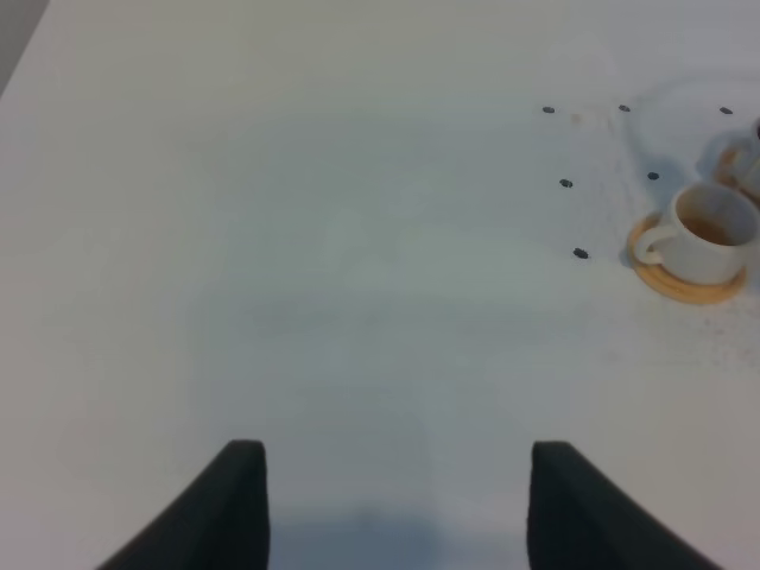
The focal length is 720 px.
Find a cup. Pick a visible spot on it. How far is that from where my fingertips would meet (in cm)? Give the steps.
Where the fingertips would meet: at (406, 465), depth ≈ 12.4 cm
Cup: at (703, 240), depth ≈ 37.9 cm
Ahead = object depth − fingertip depth = 37.9 − 12.4 = 25.5 cm
Right of the fingertips ≈ 16.2 cm
Down from the fingertips ≈ -5.6 cm
Straight-line distance = √(ahead² + right² + down²) = √(25.5² + 16.2² + (-5.6)²) = 30.7 cm
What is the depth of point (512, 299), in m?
0.401
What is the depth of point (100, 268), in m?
0.400
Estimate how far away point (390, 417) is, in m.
0.352
